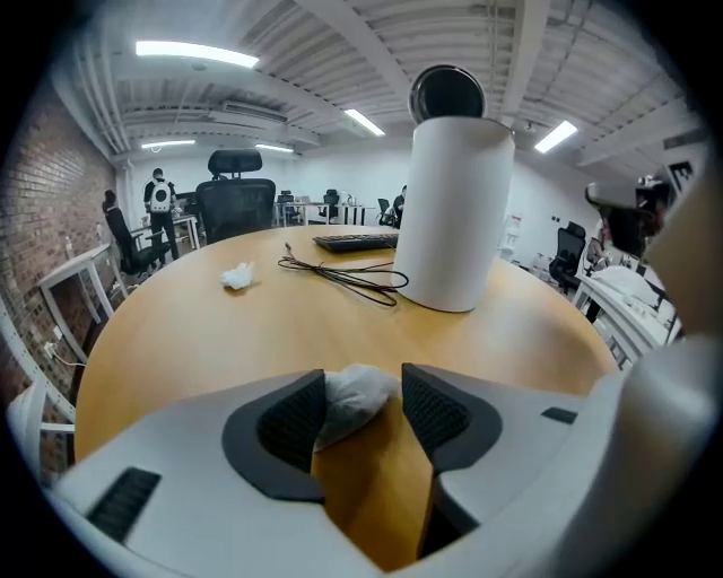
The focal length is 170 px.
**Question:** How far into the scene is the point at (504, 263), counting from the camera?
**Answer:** approx. 479 mm

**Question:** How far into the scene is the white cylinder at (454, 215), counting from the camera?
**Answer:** approx. 168 mm

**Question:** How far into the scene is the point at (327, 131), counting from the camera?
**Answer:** approx. 3658 mm

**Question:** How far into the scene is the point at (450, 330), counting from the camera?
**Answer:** approx. 180 mm

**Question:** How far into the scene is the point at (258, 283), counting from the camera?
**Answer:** approx. 239 mm

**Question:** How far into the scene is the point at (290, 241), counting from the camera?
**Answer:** approx. 476 mm

